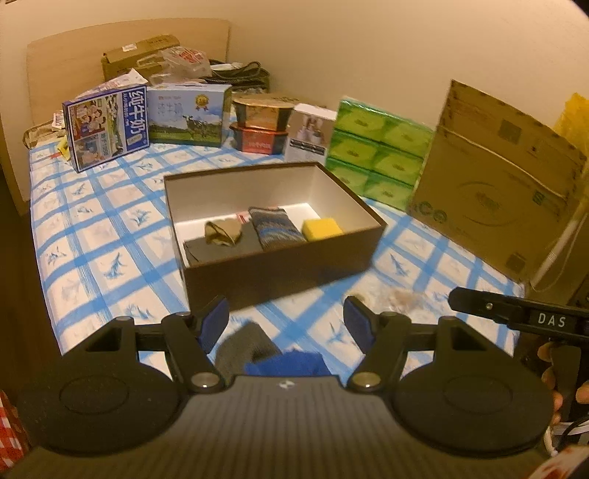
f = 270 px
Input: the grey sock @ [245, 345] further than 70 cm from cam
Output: no
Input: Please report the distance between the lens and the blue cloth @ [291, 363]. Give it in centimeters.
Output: It's roughly 32.4 cm from the lens.
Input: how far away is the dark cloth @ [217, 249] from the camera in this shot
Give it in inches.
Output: It's about 19.2 in away.
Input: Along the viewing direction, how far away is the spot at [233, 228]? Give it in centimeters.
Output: Its depth is about 50.4 cm.
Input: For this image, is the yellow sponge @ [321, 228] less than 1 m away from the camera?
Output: yes
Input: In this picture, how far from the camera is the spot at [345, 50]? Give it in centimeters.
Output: Approximately 110.0 cm.
